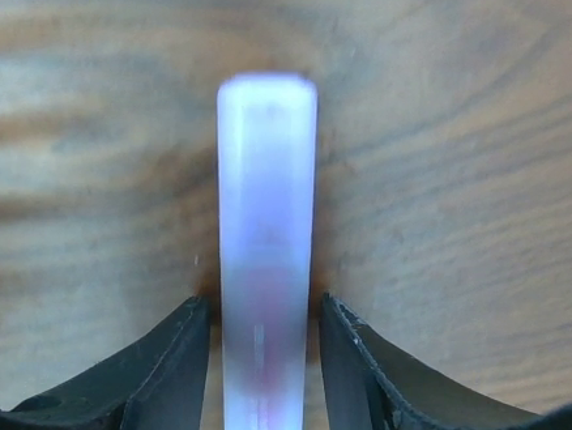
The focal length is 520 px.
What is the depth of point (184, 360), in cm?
10.7
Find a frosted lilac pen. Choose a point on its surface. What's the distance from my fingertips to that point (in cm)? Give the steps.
Where the fingertips would meet: pixel (261, 306), depth ≈ 14.9 cm
Frosted lilac pen: pixel (265, 109), depth ≈ 12.2 cm
Forward = object depth - fingertip depth = 12.2 - 14.9 = -2.7 cm
Right of the fingertips ≈ 0.1 cm
Down from the fingertips ≈ -5.0 cm
Total distance = √(forward² + right² + down²) = √((-2.7)² + 0.1² + (-5.0)²) = 5.7 cm
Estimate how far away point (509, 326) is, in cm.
15.9
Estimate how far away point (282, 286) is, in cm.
13.6
